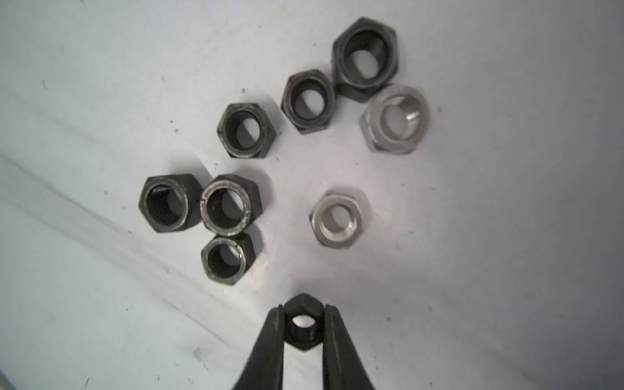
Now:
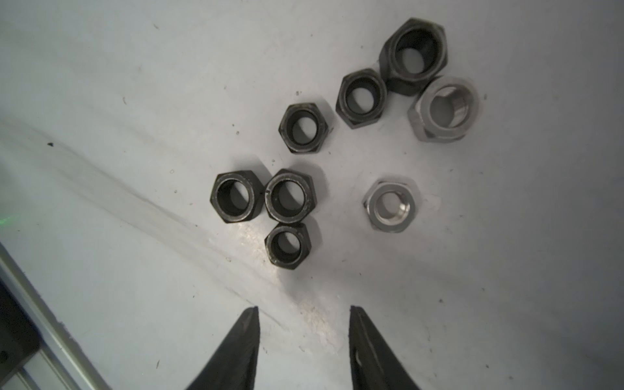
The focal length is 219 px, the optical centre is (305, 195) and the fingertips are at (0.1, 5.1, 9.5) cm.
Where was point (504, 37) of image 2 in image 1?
[460, 45]
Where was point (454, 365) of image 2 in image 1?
[400, 384]
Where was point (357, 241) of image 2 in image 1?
[304, 255]
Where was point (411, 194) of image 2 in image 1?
[358, 210]
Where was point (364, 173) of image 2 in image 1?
[313, 182]
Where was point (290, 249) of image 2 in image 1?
[233, 261]
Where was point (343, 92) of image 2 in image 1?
[288, 94]
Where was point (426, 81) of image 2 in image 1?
[376, 88]
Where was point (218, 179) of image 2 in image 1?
[147, 184]
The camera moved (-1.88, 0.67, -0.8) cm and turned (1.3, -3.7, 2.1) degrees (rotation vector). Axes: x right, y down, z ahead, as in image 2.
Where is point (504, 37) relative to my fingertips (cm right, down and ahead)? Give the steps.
Match in image 1: (460, 45)
Lens distortion: small
With the camera's turn undone = (460, 45) rotated by (-1.3, 3.7, -2.1) degrees = (474, 39)
Disparity in x = 474 - 504 = -30 px
Pixels from centre = 474 - 305 = 169 px
Depth = (focal length * move right - pixels from centre * move ahead) / disparity = (219 * (-1.88) - 169 * (-0.8)) / (-30) = (-411.72 - (-135.2)) / (-30) = -276.52 / (-30) = 9.2 cm
Right of the camera: about 8.4 cm
Down from the camera: about -6.2 cm
From the fingertips = (right, down, depth) - fingertips = (8.4, -6.2, 9.2) - (0.1, 5.1, 9.5) = (8.3, -11.3, -0.3) cm
Between the fingers? no
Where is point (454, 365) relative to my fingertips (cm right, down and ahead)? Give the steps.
Match in image 1: (400, 384)
Lens distortion: small
With the camera's turn undone = (400, 384) rotated by (-1.3, 3.7, -2.1) degrees = (427, 395)
Disparity in y = 395 - 365 = 30 px
Pixels from centre = 395 - 195 = 200 px
Depth = (focal length * move down - pixels from centre * move ahead) / disparity = (219 * 0.67 - 200 * (-0.8)) / 30 = (146.73 - (-160)) / 30 = 306.73 / 30 = 10.2 cm
Right of the camera: about 7.0 cm
Down from the camera: about 7.5 cm
From the fingertips = (right, down, depth) - fingertips = (7.0, 7.5, 10.2) - (0.1, 5.1, 9.5) = (6.9, 2.4, 0.7) cm
Between the fingers? no
